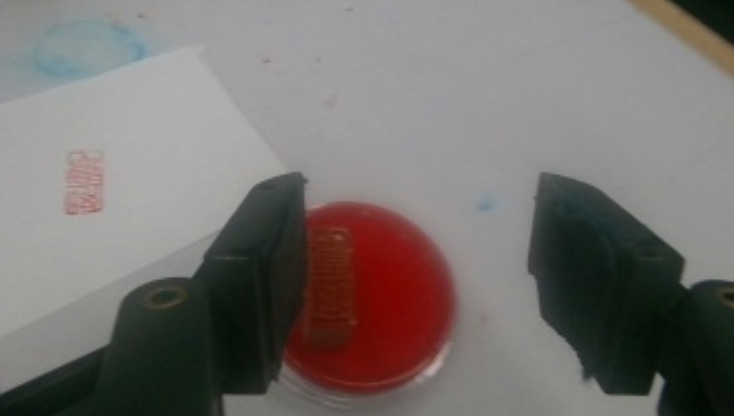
Compute the norm of the vector from the point at (316, 405) to the small brown stamp at (330, 289). -> 44 millimetres
For the log: distance between the point at (656, 10) and the point at (625, 7)? -> 70 millimetres
In terms of distance to the camera, which is greater: the small brown stamp at (330, 289) or the point at (656, 10)? -> the point at (656, 10)
Identify the one closer to the camera: the point at (316, 405) or the point at (502, 273). -> the point at (316, 405)
Out of the point at (652, 86) and the point at (50, 213), which one is the farther away? -> the point at (652, 86)
Give the 3D distance separating the point at (652, 86) and the point at (502, 273). -> 211 millimetres
